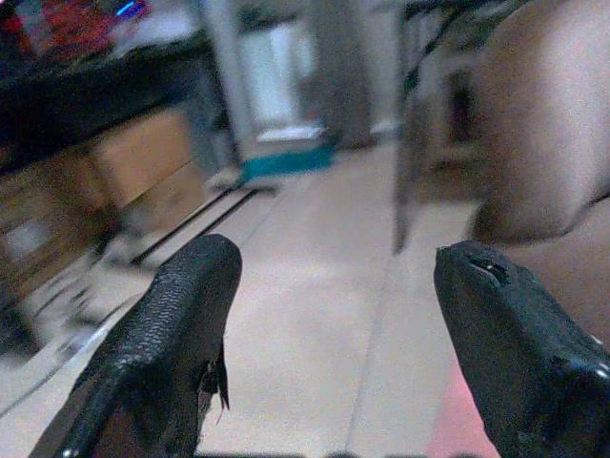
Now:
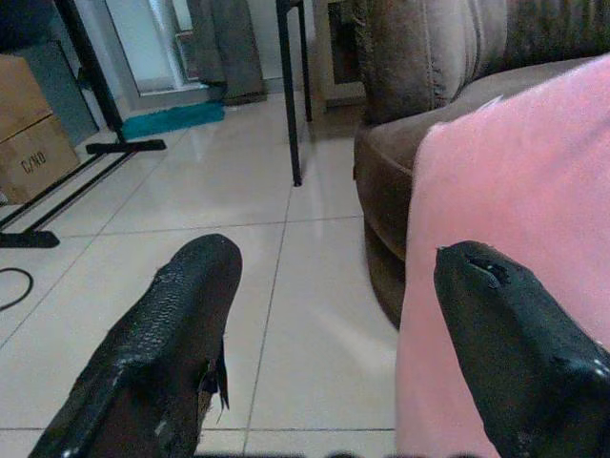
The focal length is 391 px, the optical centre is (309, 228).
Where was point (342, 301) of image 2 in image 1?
[434, 386]
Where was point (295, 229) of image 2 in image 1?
[393, 299]
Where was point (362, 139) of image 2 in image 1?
hidden
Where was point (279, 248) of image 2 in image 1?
[376, 317]
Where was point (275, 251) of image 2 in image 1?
[373, 320]
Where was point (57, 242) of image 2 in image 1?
hidden
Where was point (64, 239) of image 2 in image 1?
hidden
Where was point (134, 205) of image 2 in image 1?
[249, 250]
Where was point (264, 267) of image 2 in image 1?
[361, 336]
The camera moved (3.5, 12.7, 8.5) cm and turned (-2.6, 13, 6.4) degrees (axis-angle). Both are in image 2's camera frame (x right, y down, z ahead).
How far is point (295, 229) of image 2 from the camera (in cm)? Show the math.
In image 1: (393, 299)
Lens distortion: small
Corrected for the turn = (393, 299) rotated by (2.6, -13, -6.4) degrees = (309, 275)
Shift in y = 275 - 229 = 46 px
Pixels from centre = 275 - 228 = 47 px
Depth = (focal length · move down - pixels from centre · move ahead) / shift = (391 · 12.7 - 47 · 8.5) / 46 = (4965.7 - 399.5) / 46 = 4566.2 / 46 = 99.3 cm
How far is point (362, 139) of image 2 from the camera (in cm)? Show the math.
In image 1: hidden, so can't triangulate
Depth ≈ 60.8 cm
